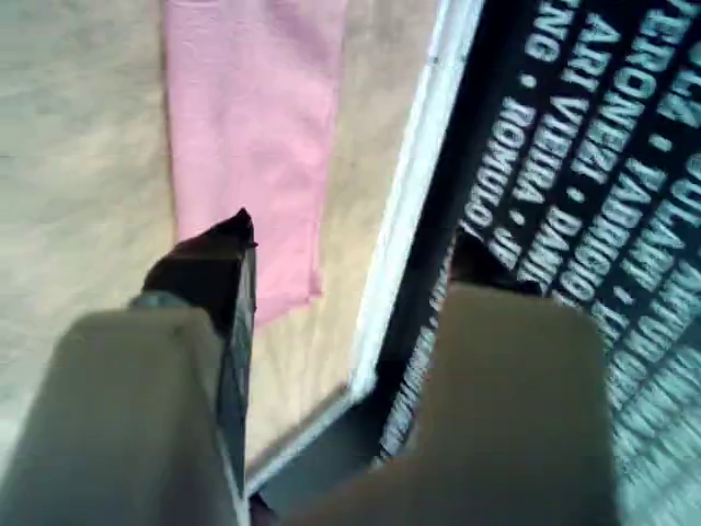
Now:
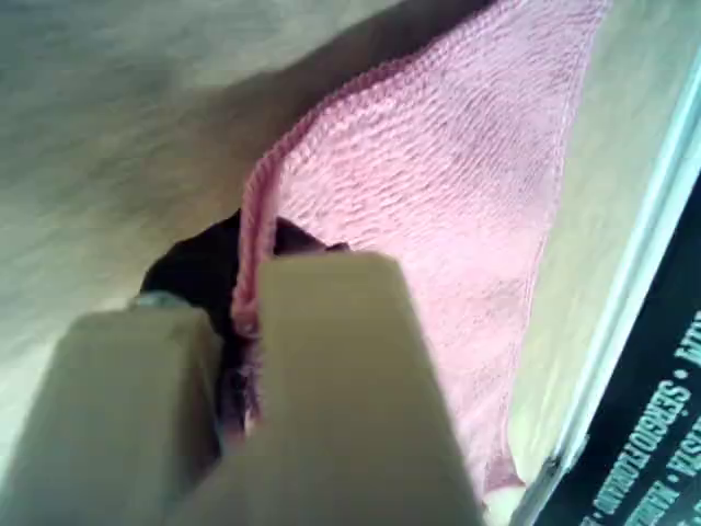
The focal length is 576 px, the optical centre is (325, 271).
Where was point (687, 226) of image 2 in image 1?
[438, 205]
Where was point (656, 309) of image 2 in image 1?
[423, 270]
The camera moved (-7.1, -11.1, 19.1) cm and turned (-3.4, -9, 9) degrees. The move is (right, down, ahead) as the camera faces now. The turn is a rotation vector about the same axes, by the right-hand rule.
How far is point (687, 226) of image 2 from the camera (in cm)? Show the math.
Same point in image 1: (438, 205)
Lens distortion: small
Corrected for the turn = (438, 205) rotated by (3.4, 9, -9) degrees = (522, 141)
Disparity in x = 522 - 687 = -165 px
Pixels from centre = 522 - 325 = 197 px
Depth = (focal length · move right - pixels from centre · move ahead) / disparity = (576 · (-7.1) - 197 · 19.1) / (-165) = (-4089.6 - 3762.7) / (-165) = -7852.3 / (-165) = 47.6 cm
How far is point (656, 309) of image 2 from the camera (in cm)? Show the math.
Same point in image 1: (423, 270)
Lens distortion: small
Corrected for the turn = (423, 270) rotated by (3.4, 9, -9) degrees = (515, 212)
Disparity in x = 515 - 656 = -141 px
Pixels from centre = 515 - 325 = 190 px
Depth = (focal length · move right - pixels from centre · move ahead) / disparity = (576 · (-7.1) - 190 · 19.1) / (-141) = (-4089.6 - 3629) / (-141) = -7718.6 / (-141) = 54.7 cm
